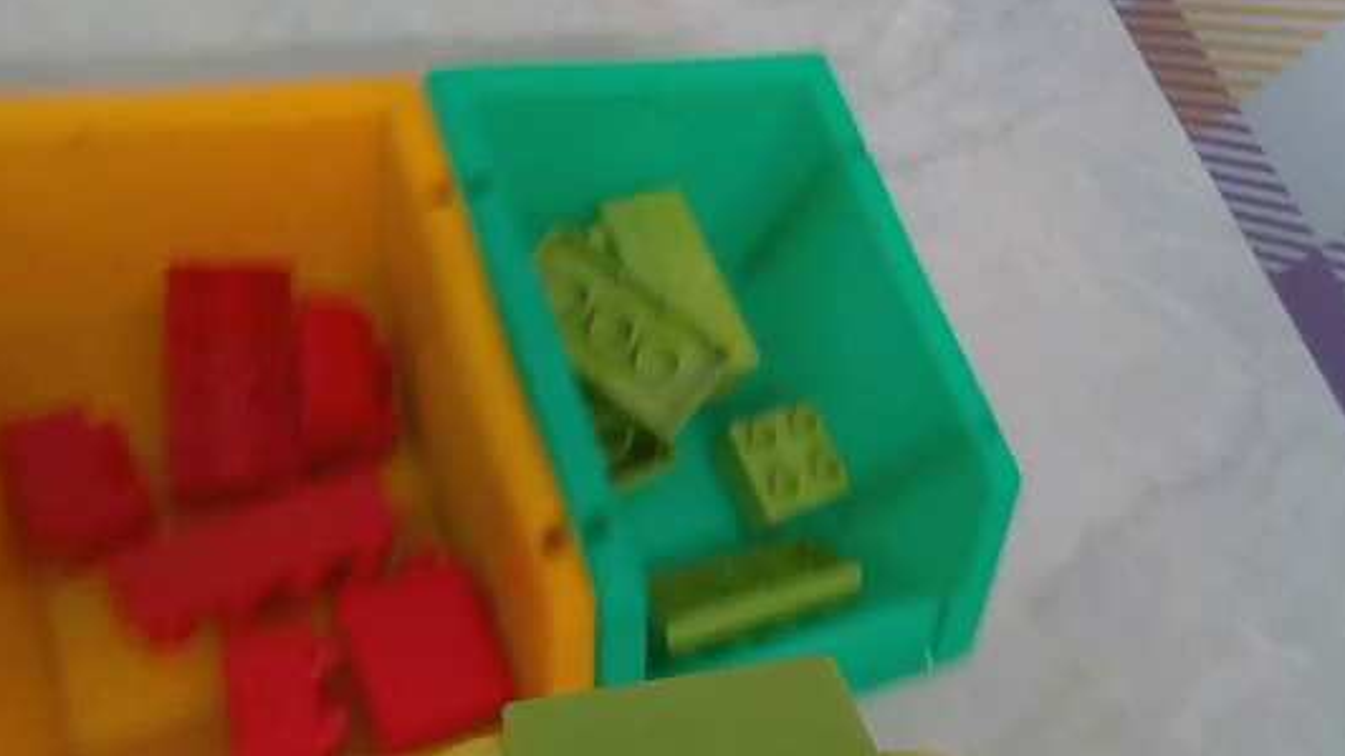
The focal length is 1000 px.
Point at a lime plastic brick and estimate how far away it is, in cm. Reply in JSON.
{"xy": [651, 231], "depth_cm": 30.4}
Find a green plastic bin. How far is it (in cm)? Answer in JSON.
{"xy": [757, 137], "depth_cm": 29.7}
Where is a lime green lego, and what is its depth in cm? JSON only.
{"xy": [711, 600], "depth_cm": 27.4}
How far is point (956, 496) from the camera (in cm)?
27.4
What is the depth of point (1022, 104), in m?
0.44
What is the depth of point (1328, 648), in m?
0.39
